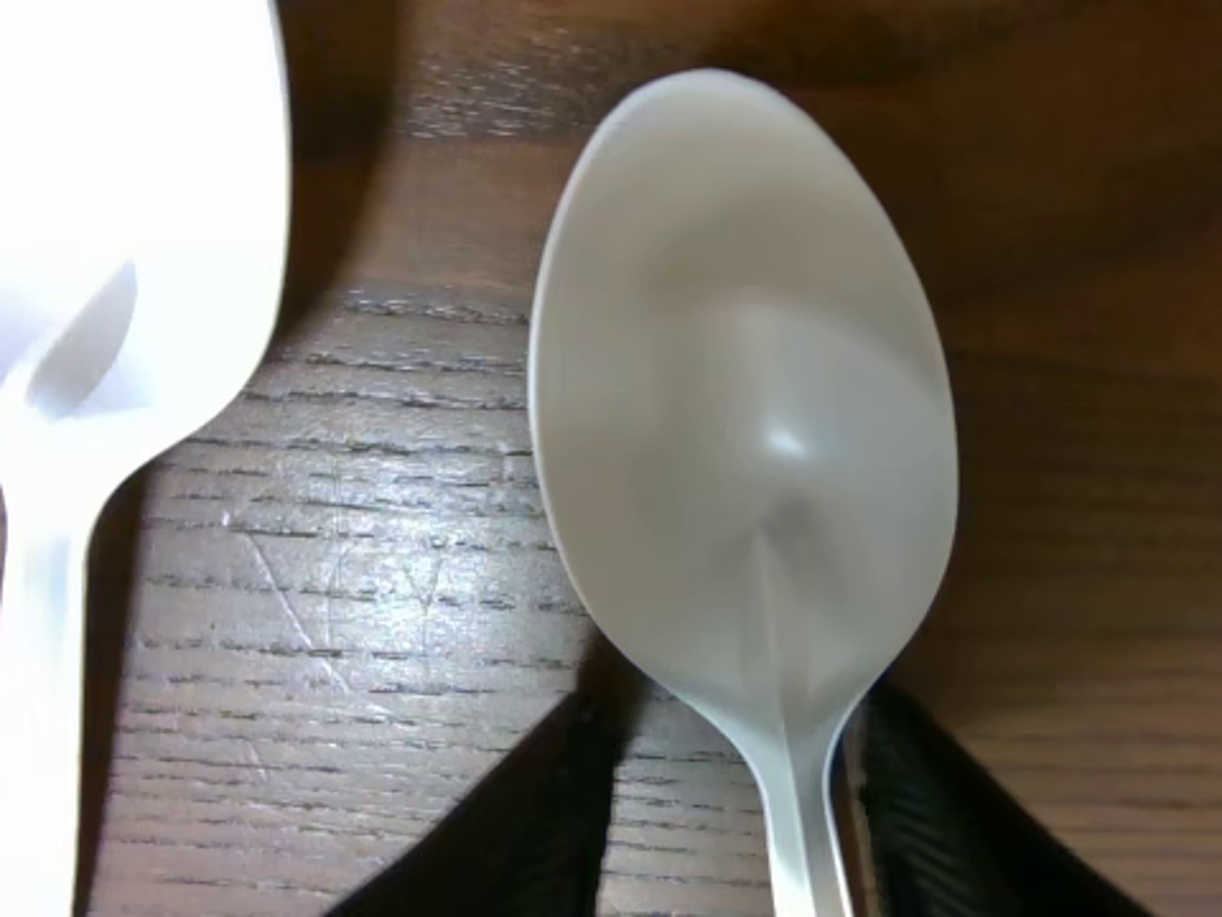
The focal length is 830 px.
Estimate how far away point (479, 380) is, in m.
0.082
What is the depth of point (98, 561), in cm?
9.0
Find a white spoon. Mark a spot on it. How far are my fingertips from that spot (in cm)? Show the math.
Where the fingertips would meet: pixel (721, 758), depth ≈ 9.5 cm
White spoon: pixel (744, 431), depth ≈ 8.2 cm
Forward = object depth - fingertip depth = 8.2 - 9.5 = -1.3 cm
Right of the fingertips ≈ 0.2 cm
Down from the fingertips ≈ -3.7 cm
Total distance = sqrt(forward^2 + right^2 + down^2) = sqrt((-1.3)^2 + 0.2^2 + (-3.7)^2) = 3.9 cm
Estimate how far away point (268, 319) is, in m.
0.074
